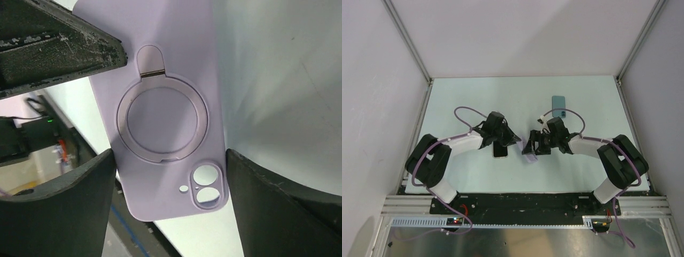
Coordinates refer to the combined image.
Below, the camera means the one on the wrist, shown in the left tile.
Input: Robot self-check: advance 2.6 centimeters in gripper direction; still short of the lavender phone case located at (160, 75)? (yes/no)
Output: no
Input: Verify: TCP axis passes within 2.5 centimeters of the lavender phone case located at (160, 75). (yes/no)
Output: no
